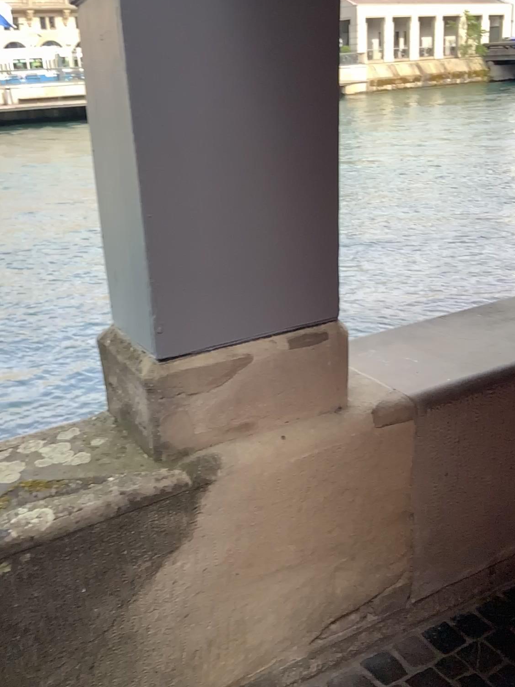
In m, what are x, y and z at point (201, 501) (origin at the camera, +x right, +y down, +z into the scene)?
(-0.12, 0.34, 1.58)

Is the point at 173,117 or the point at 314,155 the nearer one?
the point at 173,117

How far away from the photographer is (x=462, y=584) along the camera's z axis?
209 centimetres

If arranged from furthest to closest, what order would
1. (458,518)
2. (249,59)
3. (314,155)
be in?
1. (458,518)
2. (314,155)
3. (249,59)

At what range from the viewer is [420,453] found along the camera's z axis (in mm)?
1854

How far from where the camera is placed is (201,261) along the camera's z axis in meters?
1.49

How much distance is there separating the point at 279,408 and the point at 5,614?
70 centimetres

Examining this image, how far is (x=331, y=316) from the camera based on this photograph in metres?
1.69

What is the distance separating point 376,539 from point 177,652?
0.56 meters

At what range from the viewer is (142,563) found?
1540 millimetres

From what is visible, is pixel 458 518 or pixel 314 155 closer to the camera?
pixel 314 155

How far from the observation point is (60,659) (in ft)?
4.93

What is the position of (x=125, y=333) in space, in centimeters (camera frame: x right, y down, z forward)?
(-29, -2, 158)

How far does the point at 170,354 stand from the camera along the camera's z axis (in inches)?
60.5

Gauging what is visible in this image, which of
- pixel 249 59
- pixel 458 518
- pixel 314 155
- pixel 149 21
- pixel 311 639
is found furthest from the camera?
pixel 458 518

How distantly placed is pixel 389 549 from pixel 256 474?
50cm

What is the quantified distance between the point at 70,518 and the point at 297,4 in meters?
1.11

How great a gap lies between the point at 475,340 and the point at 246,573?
37.2 inches

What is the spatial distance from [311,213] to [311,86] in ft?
0.87

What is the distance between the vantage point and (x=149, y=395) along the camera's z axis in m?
1.55

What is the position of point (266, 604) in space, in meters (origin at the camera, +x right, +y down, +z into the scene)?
(0.02, 0.62, 1.76)

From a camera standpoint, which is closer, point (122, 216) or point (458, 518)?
point (122, 216)

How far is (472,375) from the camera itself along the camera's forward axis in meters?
1.91
